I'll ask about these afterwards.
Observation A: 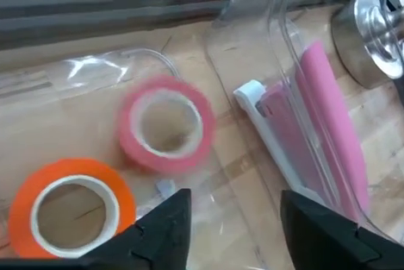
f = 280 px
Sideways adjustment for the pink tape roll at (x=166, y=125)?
Left by 45 millimeters.
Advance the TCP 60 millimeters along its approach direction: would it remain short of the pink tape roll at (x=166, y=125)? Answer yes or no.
Yes.
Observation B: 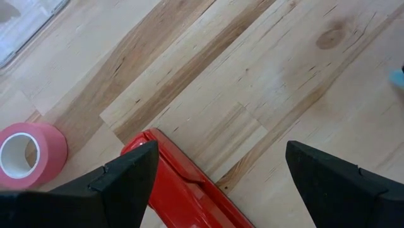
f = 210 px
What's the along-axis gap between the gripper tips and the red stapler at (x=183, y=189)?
Roughly 26 millimeters.
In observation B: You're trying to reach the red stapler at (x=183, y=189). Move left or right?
Left.
